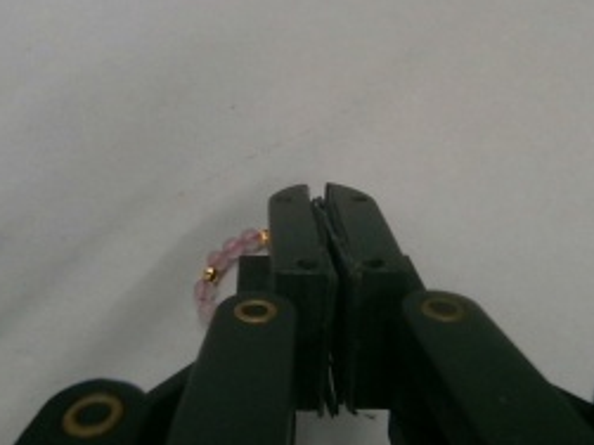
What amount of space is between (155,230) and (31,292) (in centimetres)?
3.0

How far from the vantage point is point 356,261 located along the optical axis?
79 mm

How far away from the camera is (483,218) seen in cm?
12.6

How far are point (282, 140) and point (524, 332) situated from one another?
7.1 centimetres

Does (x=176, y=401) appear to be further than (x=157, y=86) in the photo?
No

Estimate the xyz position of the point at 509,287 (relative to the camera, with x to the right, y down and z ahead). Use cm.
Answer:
(4.7, 1.4, 11.9)

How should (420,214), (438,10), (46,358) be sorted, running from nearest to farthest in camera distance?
(46,358)
(420,214)
(438,10)

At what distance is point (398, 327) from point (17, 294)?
84 millimetres

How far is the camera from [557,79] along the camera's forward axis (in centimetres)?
14.6

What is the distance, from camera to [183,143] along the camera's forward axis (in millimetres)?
128

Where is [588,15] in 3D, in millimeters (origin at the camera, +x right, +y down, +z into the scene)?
(87, -62, 157)

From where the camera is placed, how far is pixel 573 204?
5.08 inches

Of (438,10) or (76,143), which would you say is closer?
(76,143)

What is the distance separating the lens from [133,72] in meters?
0.136

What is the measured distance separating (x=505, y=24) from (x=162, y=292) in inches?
4.88

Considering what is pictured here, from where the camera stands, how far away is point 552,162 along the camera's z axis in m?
0.134

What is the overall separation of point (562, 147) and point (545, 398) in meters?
0.098

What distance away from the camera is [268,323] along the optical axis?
0.069 meters

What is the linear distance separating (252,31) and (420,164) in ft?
0.201

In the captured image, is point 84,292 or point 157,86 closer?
point 84,292

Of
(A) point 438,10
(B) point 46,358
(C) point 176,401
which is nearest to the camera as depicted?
(C) point 176,401

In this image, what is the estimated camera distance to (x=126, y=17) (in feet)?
0.473

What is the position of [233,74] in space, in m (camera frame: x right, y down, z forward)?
(-0.018, -0.041, 0.138)
